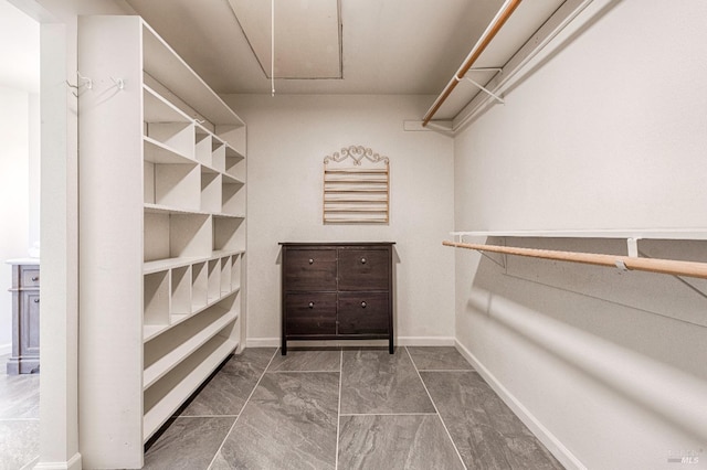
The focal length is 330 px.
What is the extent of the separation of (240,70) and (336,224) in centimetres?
161

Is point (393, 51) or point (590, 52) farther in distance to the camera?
point (393, 51)

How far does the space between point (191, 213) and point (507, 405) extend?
2.46 metres

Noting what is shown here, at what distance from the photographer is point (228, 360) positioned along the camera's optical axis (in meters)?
2.95

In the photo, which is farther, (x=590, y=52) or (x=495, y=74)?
(x=495, y=74)

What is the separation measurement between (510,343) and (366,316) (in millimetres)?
1258

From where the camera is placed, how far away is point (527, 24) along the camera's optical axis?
1.78m

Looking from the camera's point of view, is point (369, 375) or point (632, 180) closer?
point (632, 180)

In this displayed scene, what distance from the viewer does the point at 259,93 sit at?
328 cm

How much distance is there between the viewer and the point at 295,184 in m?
3.32

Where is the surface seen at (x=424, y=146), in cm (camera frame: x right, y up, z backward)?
(72, 90, -334)

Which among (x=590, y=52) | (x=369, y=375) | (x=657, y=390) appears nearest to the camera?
(x=657, y=390)

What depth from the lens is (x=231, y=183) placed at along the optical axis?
321 cm

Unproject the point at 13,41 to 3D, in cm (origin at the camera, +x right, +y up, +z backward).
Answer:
(-237, 135, -230)

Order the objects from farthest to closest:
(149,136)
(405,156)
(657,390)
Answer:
1. (405,156)
2. (149,136)
3. (657,390)

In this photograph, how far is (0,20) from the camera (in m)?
2.04

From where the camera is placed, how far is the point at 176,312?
208 cm

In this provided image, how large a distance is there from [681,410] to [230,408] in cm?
220

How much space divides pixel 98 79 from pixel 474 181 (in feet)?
8.38

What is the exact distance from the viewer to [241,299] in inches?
127

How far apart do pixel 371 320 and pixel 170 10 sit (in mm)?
2708

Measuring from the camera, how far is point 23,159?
3.12 meters

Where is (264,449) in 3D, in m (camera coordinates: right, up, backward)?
(-0.46, -1.12, -1.72)
